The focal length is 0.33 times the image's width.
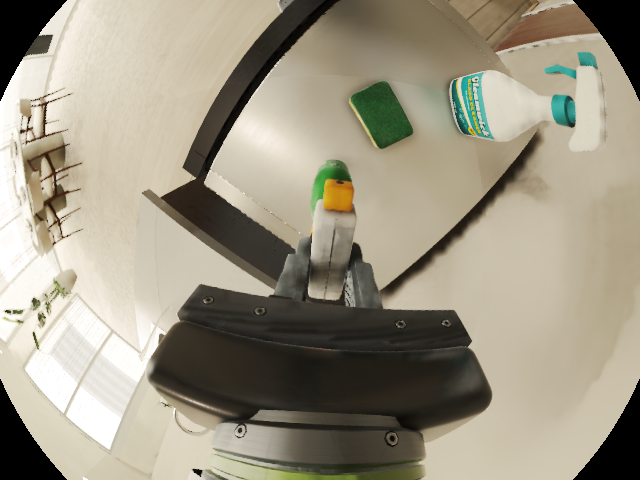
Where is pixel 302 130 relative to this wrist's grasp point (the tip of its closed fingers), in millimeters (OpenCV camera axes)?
(-36, -188, 148)

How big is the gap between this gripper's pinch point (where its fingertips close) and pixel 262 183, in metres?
0.253

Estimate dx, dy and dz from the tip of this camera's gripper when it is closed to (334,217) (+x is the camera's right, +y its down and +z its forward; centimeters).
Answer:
(0.1, -2.1, -5.1)

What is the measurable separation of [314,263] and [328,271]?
0.010 m

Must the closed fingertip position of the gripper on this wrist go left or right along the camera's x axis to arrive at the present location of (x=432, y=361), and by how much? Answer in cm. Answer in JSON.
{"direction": "right", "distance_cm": 2.8}

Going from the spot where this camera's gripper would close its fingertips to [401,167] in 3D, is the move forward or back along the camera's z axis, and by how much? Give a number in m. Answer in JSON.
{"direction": "forward", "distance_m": 0.166}

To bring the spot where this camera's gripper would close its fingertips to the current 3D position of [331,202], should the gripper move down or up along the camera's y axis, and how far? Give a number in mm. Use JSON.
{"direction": "up", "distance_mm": 28}

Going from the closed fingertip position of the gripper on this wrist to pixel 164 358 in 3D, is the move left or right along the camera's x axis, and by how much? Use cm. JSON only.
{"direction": "left", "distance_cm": 5.2}

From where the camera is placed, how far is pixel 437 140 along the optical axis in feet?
0.973

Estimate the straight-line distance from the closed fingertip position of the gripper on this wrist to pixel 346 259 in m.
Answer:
0.037

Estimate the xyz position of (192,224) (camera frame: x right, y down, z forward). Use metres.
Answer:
(-0.286, -0.035, 0.411)

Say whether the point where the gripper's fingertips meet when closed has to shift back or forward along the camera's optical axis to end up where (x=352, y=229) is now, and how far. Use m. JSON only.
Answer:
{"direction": "back", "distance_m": 0.048}

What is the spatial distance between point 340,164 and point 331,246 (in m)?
0.182

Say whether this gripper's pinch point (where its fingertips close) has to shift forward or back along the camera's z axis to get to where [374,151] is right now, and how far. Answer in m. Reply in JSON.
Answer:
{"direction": "forward", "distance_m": 0.157}

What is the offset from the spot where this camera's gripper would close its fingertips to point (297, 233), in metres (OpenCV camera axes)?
(-0.051, -0.021, 0.245)

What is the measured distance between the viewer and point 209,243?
413 millimetres

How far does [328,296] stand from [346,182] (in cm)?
8.1

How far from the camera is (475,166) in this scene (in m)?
0.308

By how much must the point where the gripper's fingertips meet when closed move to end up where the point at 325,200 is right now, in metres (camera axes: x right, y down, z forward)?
(-0.004, -0.029, -0.053)

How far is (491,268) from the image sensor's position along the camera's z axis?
28.6cm
